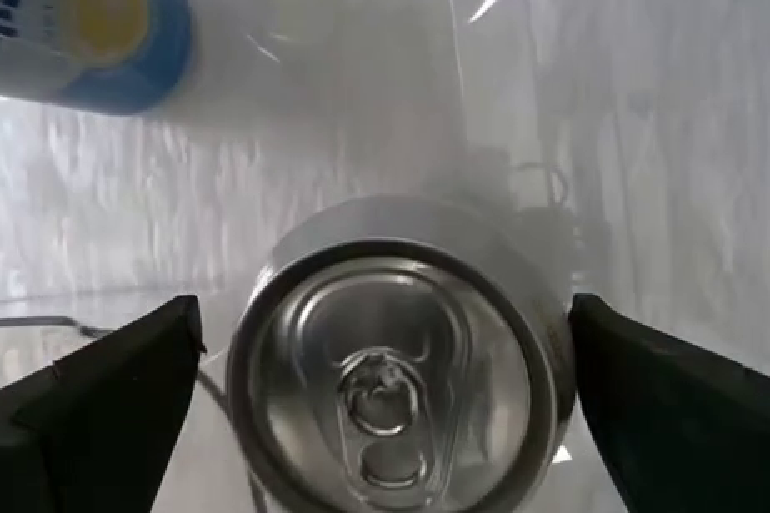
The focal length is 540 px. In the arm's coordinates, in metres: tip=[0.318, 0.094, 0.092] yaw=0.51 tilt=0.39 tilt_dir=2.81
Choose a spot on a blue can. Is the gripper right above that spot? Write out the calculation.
Blue can: pixel (387, 363)
Where the gripper would land: (387, 325)
Error right in the picture ≈ 0.003 m
Error up in the picture ≈ -0.003 m
Picture right, in the arm's axes = (cos(yaw), sin(yaw)) = (cos(0.51), sin(0.51)) = (0.873, 0.488)
Picture up, in the arm's axes = (-sin(yaw), cos(yaw)) = (-0.488, 0.873)
Move = error right * picture right + error up * picture up = 0.003 * (0.873, 0.488) + (-0.003) * (-0.488, 0.873) = (0.004, -0.001) m
Goal = tip + move = (0.318, 0.094) + (0.004, -0.001) = (0.322, 0.093) m
Distance to move = sqrt(0.004^2 + (-0.001)^2) = 0.004 m
Lined up (within 0.02 m)? 0.004 < 0.02, so yes
